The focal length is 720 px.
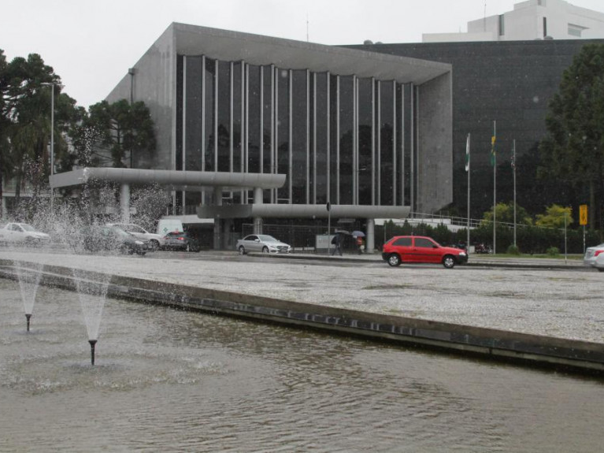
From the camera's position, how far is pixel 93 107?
229 ft

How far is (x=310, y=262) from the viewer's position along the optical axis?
35310mm

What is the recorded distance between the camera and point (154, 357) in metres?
8.90

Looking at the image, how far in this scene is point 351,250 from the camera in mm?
56992

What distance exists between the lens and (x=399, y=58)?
75330 millimetres

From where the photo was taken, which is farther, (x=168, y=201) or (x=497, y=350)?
(x=168, y=201)

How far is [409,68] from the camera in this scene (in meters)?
76.5

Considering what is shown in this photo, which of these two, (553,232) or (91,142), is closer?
(553,232)

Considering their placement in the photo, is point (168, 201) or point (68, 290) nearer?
point (68, 290)

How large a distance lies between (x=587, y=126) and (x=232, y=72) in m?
34.2

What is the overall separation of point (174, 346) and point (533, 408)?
504 centimetres

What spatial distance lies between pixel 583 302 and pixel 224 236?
139 ft

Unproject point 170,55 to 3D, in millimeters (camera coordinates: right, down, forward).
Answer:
(-11712, -15221, 64195)

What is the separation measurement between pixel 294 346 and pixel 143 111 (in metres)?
61.9

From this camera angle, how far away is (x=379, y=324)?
1037cm

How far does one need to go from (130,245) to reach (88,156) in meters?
40.4

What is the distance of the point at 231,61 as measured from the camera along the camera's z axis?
2776 inches

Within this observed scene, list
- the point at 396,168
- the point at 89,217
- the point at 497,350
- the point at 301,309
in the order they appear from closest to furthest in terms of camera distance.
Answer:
1. the point at 497,350
2. the point at 301,309
3. the point at 89,217
4. the point at 396,168

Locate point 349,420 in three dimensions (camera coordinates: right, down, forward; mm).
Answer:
(395, 1620, 6012)

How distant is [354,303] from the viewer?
13045 mm

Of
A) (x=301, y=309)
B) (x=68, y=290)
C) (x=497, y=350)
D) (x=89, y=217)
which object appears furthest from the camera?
(x=89, y=217)

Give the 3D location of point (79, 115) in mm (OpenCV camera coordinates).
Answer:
(-21495, -10749, 69865)

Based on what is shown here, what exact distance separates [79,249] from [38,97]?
65.4ft
